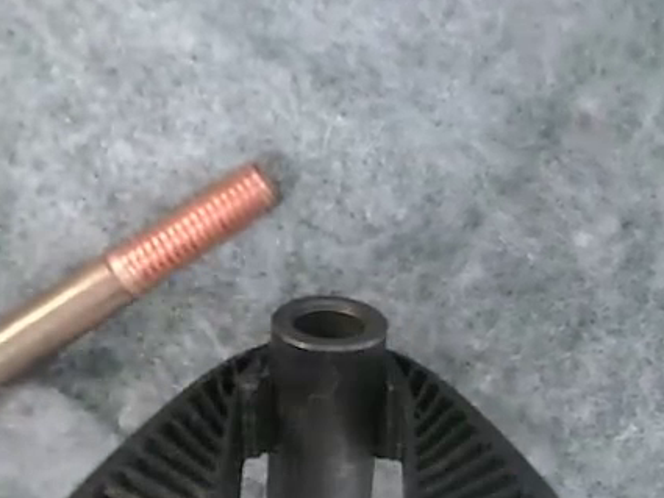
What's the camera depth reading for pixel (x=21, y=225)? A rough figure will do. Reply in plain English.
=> The distance between the lens and pixel (x=21, y=225) is 127mm.
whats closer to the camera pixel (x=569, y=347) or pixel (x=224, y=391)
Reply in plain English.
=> In the comparison between pixel (x=569, y=347) and pixel (x=224, y=391), the closer to the camera is pixel (x=224, y=391).
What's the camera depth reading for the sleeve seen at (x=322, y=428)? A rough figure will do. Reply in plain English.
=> The camera is separated from the sleeve seen at (x=322, y=428) by 110mm.
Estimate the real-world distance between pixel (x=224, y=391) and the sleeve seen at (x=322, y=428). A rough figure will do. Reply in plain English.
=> The distance from pixel (x=224, y=391) to the sleeve seen at (x=322, y=428) is 17mm.
